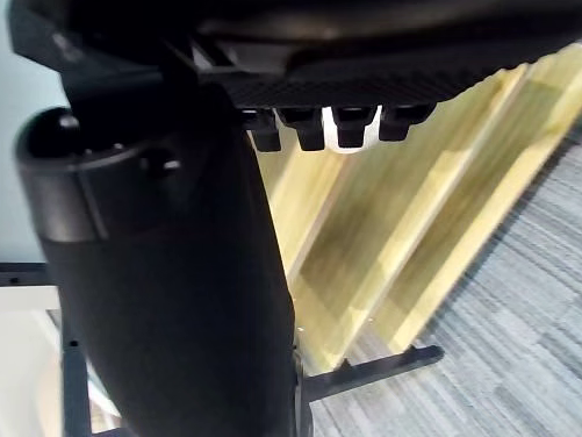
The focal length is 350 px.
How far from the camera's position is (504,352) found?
58.1 cm

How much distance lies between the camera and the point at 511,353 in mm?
573

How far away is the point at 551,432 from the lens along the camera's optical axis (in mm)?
522

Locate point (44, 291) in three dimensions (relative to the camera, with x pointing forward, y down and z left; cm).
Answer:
(43.7, 8.6, 29.1)

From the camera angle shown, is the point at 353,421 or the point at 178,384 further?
the point at 353,421

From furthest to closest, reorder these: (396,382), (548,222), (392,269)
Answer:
(396,382), (548,222), (392,269)

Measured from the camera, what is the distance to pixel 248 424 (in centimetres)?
7.2

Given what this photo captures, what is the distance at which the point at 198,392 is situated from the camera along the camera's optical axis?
0.213 feet

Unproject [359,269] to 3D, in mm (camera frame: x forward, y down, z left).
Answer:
(471, 69, -94)

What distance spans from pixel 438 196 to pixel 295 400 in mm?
365

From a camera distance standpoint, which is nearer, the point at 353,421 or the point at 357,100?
the point at 357,100

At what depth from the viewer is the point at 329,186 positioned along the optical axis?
11.79 inches

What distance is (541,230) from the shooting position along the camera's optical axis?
549mm

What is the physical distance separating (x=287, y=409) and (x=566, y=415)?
0.65 m

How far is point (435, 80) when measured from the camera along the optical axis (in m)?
0.06

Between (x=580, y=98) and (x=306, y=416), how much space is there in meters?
0.56

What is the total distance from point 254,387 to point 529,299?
2.092 ft

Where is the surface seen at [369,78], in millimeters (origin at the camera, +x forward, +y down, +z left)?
(58, -24, -14)

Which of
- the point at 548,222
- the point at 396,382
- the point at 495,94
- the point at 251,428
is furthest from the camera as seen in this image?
the point at 396,382

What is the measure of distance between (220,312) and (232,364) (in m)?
0.01

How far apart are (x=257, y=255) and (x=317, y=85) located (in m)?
0.03

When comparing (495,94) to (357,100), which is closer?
(357,100)

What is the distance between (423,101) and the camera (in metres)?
0.07
